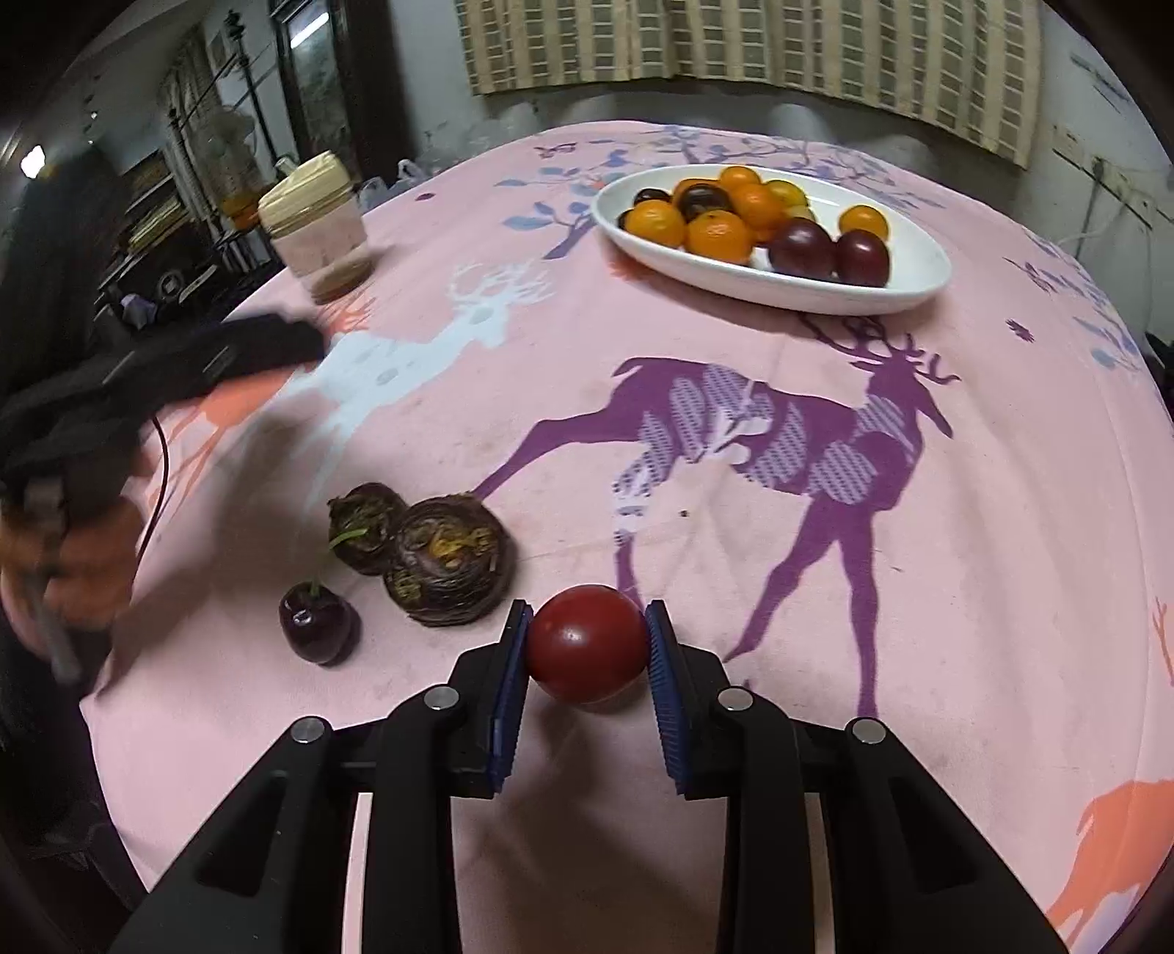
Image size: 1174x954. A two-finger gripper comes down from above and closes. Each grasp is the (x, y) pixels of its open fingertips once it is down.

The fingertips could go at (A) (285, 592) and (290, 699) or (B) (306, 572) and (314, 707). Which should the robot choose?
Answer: B

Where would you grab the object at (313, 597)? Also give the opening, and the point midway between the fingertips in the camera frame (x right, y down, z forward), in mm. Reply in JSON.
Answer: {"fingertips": [[284, 647], [373, 605]], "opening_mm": 44, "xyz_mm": [-96, 46, 140]}

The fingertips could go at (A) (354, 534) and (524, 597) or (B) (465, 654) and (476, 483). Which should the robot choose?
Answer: B

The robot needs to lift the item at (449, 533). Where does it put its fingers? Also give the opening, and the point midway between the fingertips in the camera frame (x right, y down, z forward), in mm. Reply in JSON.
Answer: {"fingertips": [[407, 676], [484, 467]], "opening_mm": 83, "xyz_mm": [-49, 21, 149]}

